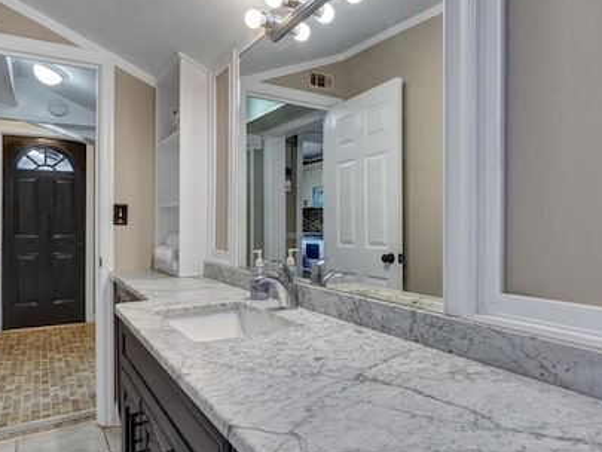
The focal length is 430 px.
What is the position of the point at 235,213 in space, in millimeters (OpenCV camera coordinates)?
(-324, -62, 2108)

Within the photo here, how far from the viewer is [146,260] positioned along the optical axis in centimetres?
273

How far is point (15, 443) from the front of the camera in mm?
2182

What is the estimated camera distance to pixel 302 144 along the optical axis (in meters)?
1.65

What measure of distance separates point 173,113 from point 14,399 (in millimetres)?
2092

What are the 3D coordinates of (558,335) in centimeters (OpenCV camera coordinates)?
(46, 20, 80)

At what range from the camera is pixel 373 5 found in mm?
1327

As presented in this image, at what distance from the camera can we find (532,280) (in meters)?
0.85

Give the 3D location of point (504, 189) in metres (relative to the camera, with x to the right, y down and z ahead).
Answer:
(0.41, -0.07, 0.88)

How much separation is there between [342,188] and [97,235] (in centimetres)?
174

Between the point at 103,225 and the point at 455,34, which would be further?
the point at 103,225

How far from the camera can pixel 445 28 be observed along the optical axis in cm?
99

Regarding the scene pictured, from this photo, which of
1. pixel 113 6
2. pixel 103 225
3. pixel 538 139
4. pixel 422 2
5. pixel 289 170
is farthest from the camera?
pixel 103 225

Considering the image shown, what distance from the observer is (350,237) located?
1.42 metres

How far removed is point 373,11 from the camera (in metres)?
1.32

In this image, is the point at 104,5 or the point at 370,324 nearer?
the point at 370,324

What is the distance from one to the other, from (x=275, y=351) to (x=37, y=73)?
3321 millimetres

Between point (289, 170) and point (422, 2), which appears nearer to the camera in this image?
point (422, 2)

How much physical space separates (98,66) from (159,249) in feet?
3.72

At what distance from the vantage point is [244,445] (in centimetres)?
58

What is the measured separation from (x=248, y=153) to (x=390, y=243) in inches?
38.6

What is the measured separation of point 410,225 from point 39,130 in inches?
179

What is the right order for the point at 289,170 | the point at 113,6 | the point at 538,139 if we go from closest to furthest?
the point at 538,139
the point at 289,170
the point at 113,6
